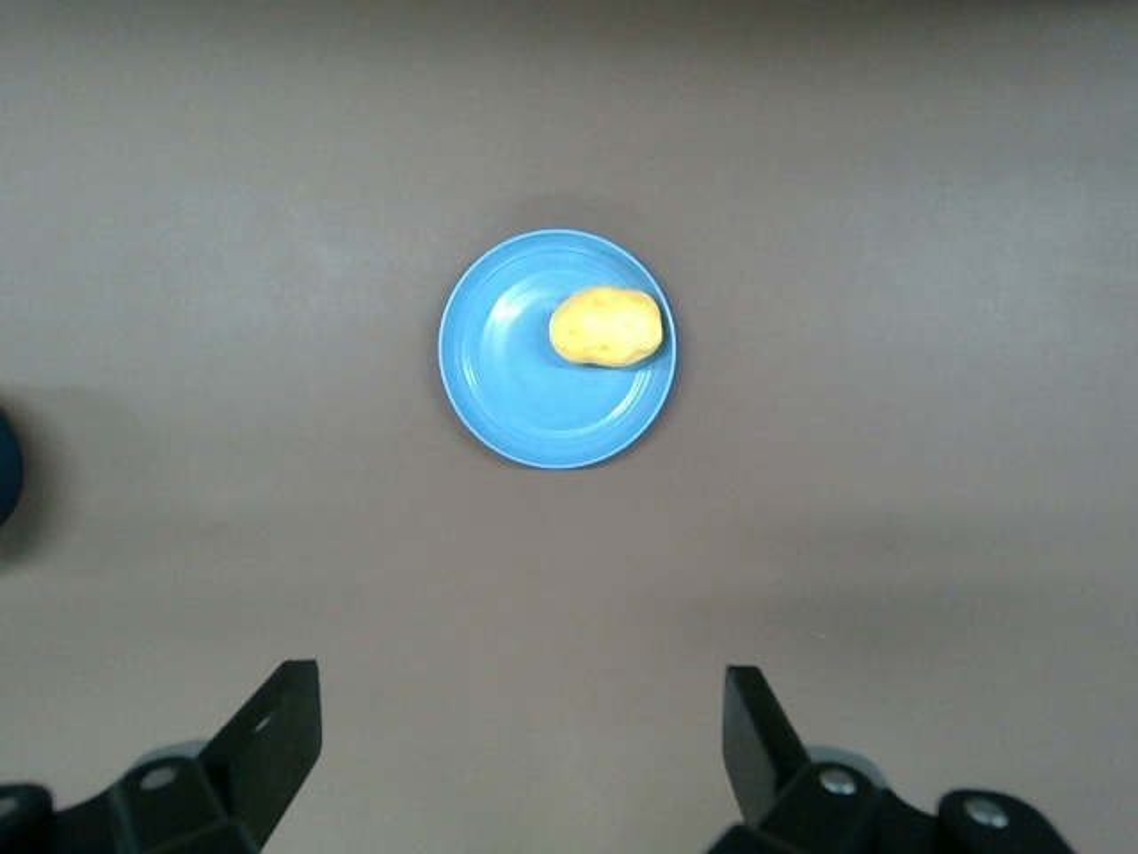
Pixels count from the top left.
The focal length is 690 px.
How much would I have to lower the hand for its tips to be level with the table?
I'd estimate 44.0 cm.
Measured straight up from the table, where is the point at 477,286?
Its height is 1.5 cm.
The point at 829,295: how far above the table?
It's 0.0 cm up.
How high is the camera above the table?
The camera is at 59.8 cm.
